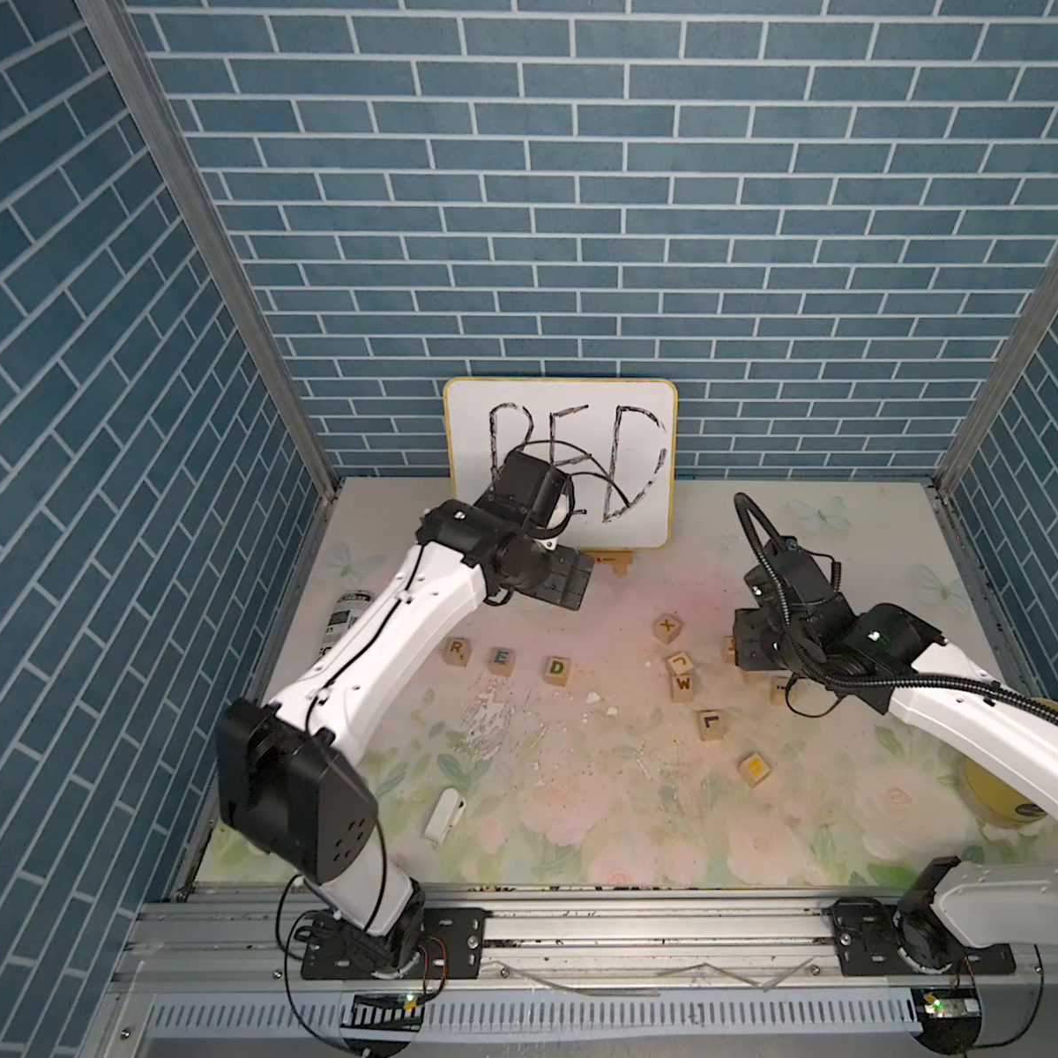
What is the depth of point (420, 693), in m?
0.958
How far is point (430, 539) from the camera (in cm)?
55.2
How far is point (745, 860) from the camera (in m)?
0.816
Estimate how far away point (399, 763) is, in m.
0.897
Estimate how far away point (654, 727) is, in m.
0.928
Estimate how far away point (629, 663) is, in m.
0.987
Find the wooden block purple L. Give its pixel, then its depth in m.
(711, 724), 0.903 m
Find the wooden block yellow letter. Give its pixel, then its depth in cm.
(755, 767), 85.9 cm
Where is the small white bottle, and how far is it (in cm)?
(450, 804), 82.0 cm
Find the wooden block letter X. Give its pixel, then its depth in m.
(666, 628), 0.999 m
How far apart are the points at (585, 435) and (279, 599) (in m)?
0.606
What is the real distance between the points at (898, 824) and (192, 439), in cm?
106.9
